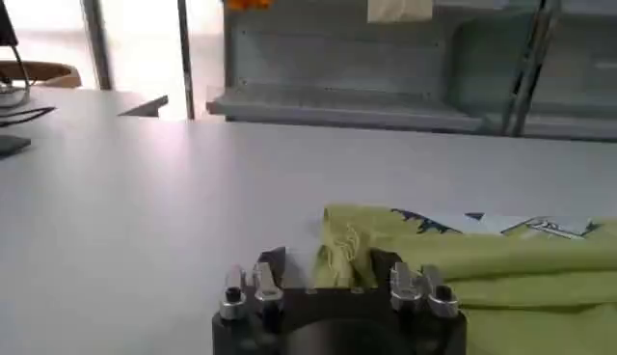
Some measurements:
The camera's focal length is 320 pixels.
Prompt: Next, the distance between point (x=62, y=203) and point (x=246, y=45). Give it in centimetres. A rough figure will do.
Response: roughly 115 centimetres

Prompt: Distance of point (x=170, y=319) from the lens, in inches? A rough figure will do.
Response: Depth: 7 inches.

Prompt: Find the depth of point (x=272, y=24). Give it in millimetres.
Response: Approximately 1262 millimetres.

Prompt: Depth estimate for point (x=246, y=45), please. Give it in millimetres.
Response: Its depth is about 1292 millimetres.

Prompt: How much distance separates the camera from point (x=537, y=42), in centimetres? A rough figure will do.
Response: Roughly 84 centimetres from the viewpoint.

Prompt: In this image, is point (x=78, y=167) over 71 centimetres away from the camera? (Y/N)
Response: N.

